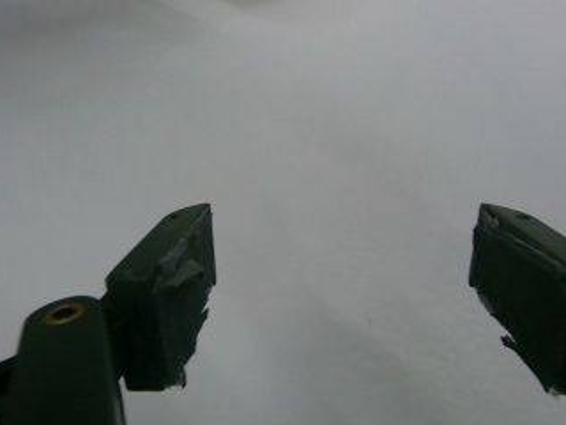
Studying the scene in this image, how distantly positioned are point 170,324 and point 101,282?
0.411 feet

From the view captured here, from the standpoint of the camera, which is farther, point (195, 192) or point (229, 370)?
point (195, 192)

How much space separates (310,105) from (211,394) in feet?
0.539

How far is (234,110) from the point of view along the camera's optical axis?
236 millimetres

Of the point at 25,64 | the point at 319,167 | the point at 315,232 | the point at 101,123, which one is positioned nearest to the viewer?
the point at 315,232

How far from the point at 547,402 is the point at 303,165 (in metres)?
0.149

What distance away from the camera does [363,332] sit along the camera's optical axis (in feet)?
0.518

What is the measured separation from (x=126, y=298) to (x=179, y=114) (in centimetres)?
18.8

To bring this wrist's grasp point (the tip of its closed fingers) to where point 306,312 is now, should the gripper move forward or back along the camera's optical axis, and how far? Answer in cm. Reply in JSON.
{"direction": "forward", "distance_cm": 5.3}

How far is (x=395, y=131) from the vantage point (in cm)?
21.5

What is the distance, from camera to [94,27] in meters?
0.298

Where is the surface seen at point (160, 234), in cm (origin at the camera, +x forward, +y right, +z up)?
(8.6, -2.7, -0.5)

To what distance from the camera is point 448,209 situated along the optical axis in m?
0.184

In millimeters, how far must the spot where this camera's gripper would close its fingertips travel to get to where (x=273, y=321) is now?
69

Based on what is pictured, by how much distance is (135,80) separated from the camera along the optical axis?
26.0 centimetres

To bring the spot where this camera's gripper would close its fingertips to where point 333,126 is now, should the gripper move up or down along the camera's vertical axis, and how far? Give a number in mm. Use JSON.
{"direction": "up", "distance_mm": 56}

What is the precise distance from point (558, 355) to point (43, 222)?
22.1 centimetres

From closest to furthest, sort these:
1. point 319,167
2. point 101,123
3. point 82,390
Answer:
point 82,390 < point 319,167 < point 101,123

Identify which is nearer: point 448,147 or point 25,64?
point 448,147

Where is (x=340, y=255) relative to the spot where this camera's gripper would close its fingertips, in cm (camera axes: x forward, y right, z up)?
(6.6, 1.1, -1.4)

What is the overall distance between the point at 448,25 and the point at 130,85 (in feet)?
0.731

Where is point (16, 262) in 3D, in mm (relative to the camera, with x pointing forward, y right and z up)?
(192, -127, -24)

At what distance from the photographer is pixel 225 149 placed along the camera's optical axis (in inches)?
8.63

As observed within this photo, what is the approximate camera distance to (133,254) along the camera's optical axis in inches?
3.05

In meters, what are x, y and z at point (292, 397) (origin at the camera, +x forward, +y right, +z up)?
(0.148, 0.004, -0.071)

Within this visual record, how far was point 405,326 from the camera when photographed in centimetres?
15.7

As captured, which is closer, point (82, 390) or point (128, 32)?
point (82, 390)
